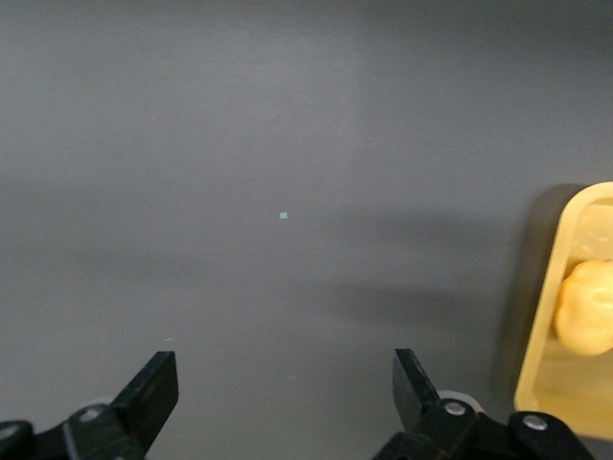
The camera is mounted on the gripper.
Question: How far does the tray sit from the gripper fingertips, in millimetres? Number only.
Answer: 360

